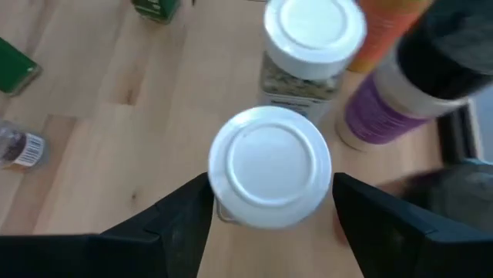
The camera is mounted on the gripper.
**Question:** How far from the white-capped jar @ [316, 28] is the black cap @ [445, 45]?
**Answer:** 5.4 centimetres.

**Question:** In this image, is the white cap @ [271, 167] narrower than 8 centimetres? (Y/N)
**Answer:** Y.

